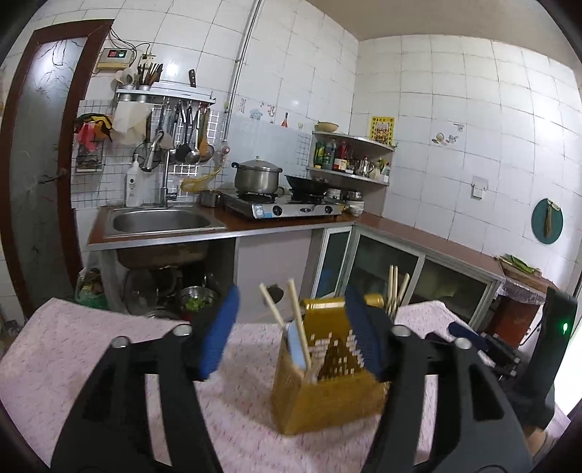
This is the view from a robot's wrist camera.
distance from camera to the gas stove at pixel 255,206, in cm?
Estimated at 105.2 cm.
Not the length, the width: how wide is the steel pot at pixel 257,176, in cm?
The steel pot at pixel 257,176: about 23.4 cm.
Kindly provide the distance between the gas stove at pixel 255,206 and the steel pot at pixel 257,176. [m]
Best guess: 0.198 m.
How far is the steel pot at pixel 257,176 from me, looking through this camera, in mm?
I'd estimate 1156 mm.
